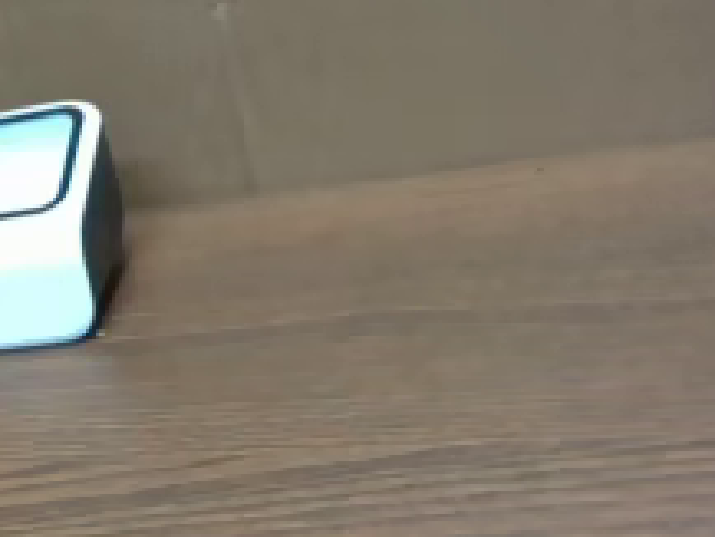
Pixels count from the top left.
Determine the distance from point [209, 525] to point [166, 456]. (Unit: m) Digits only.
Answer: 0.050
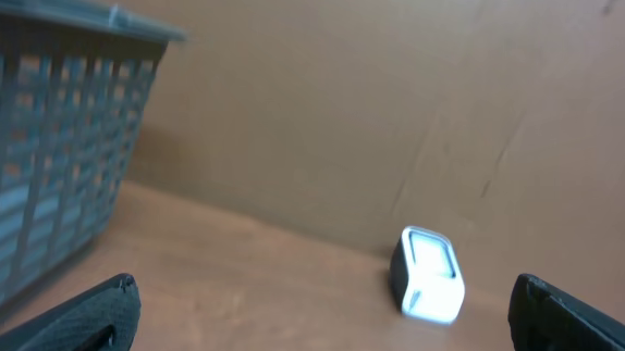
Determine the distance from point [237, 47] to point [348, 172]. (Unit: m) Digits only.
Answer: 0.286
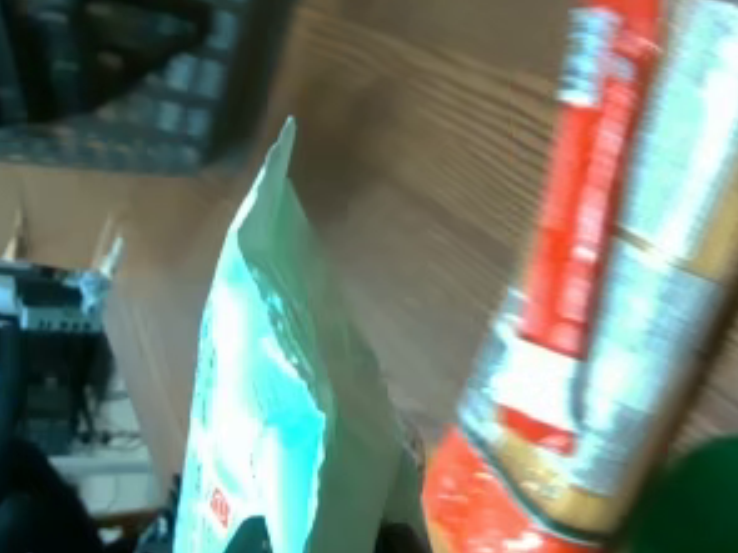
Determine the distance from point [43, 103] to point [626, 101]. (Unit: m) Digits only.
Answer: 0.246
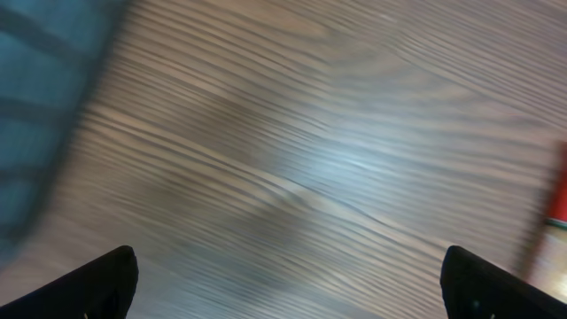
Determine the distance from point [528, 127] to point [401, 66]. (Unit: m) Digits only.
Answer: 0.115
